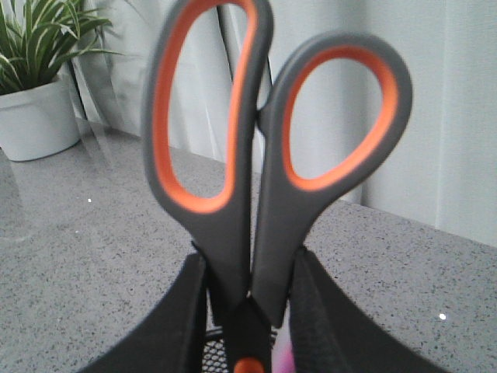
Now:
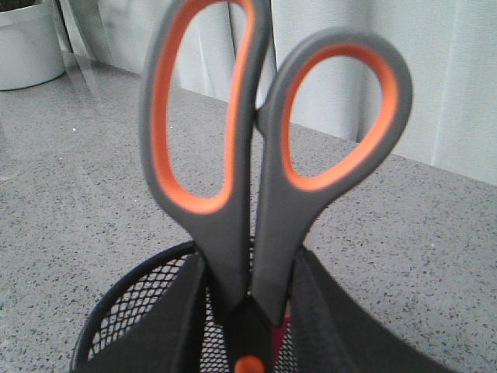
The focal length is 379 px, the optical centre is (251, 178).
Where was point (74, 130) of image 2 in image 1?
[89, 201]
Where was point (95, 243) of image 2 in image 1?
[111, 323]
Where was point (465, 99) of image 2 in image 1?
[461, 168]
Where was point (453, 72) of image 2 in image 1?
[446, 144]
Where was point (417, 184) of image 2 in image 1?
[423, 249]
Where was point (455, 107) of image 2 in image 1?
[452, 175]
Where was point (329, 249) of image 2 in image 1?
hidden
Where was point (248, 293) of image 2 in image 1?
moved
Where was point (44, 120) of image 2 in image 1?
[61, 191]
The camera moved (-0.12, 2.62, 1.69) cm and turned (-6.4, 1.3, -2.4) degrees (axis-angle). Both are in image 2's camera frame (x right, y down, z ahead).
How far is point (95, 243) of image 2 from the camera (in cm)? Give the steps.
Same point in image 1: (111, 323)
Lens distortion: small
Without the rotation = (111, 323) rotated by (6.4, -1.3, 2.4) degrees = (101, 271)
Shift in y = 271 - 243 = 28 px
Pixels from centre = 271 - 178 = 93 px
Depth = (focal length × move down - pixels from centre × move ahead) / shift = (379 × 2.62 - 93 × 1.69) / 28 = (992.98 - 157.17) / 28 = 835.81 / 28 = 29.9 cm
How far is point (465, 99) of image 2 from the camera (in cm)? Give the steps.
Same point in image 1: (461, 168)
Lens distortion: small
Without the rotation = (461, 168) rotated by (6.4, -1.3, 2.4) degrees = (453, 134)
Shift in y = 134 - 99 = 35 px
Pixels from centre = 134 - 178 = -44 px
Depth = (focal length × move down - pixels from centre × move ahead) / shift = (379 × 2.62 - (-44) × 1.69) / 35 = (992.98 - (-74.36)) / 35 = 1067.34 / 35 = 30.5 cm
